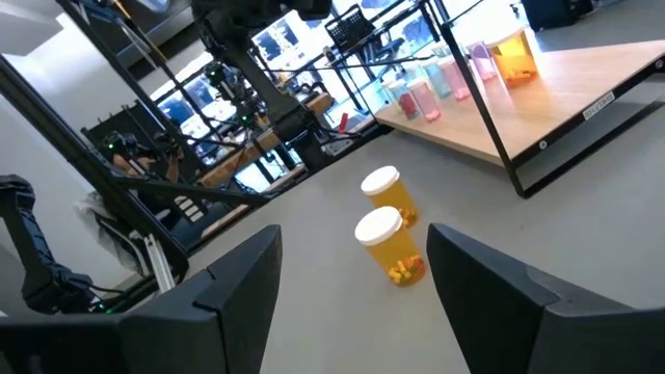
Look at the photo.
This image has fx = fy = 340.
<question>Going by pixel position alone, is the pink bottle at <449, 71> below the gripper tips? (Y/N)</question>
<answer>N</answer>
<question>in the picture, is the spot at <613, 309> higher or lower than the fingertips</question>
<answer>lower</answer>
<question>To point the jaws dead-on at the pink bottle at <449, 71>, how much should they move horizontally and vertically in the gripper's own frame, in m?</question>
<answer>0.16 metres to the right / 0.04 metres up</answer>
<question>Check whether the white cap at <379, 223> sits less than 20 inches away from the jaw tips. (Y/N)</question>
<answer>Y</answer>
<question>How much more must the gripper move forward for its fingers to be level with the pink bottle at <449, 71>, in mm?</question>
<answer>408 millimetres</answer>
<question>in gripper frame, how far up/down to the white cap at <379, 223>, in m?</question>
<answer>0.09 metres down</answer>
